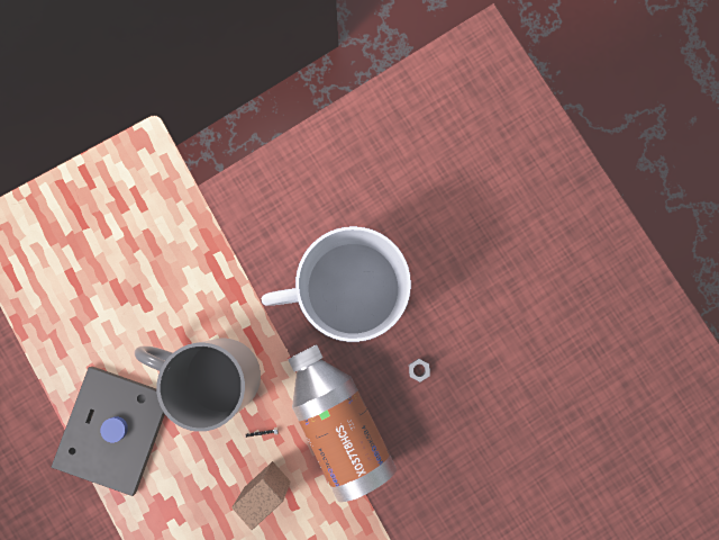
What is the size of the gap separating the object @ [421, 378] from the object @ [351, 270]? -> roughly 1.8 in
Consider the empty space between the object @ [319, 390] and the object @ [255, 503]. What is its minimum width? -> roughly 1.5 in
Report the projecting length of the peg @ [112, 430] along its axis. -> roughly 0.3 in
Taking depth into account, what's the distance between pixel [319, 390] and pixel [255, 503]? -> roughly 4.3 in
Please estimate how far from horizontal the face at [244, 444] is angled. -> roughly 0 deg
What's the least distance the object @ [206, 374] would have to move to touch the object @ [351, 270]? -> roughly 1.8 in
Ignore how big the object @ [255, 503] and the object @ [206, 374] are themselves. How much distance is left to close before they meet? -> roughly 2.3 in
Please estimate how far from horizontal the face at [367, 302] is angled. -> roughly 0 deg
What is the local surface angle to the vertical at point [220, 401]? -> roughly 90 deg
